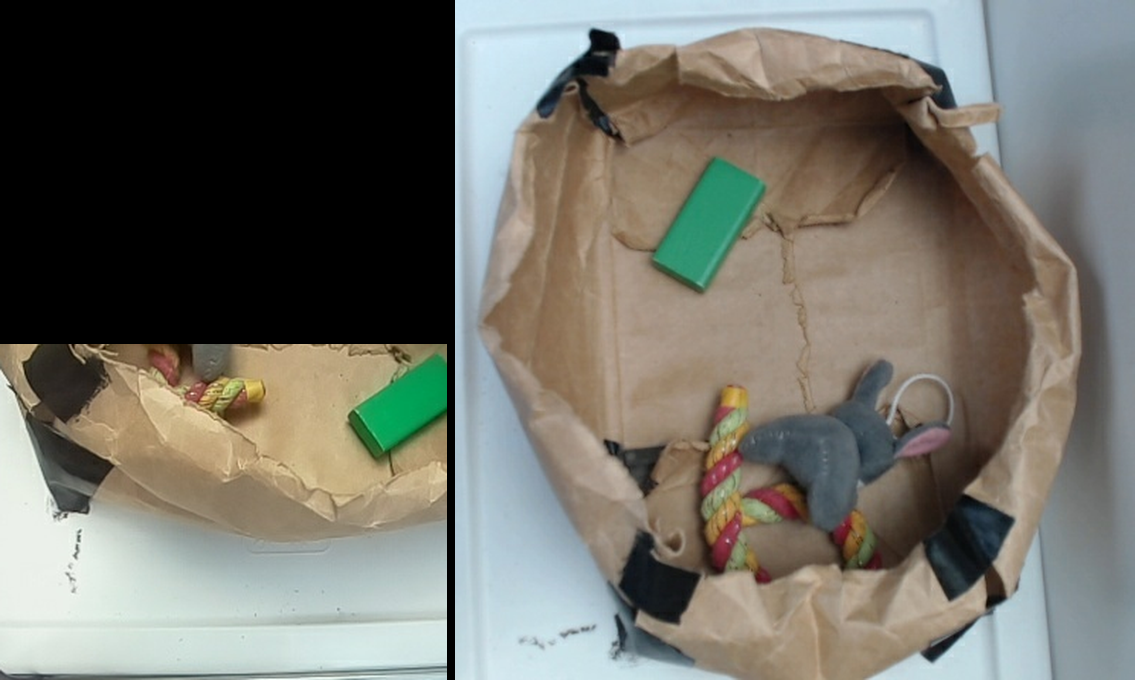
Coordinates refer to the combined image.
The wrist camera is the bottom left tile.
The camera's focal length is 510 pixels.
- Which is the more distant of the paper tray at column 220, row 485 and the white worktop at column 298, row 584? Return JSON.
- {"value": "white worktop"}
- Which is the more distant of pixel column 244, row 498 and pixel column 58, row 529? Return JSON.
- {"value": "pixel column 58, row 529"}
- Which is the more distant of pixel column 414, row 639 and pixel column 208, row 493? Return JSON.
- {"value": "pixel column 414, row 639"}
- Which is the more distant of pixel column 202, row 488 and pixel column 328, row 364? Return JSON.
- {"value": "pixel column 328, row 364"}
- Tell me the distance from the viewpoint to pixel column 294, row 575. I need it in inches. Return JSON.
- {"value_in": 10.9}
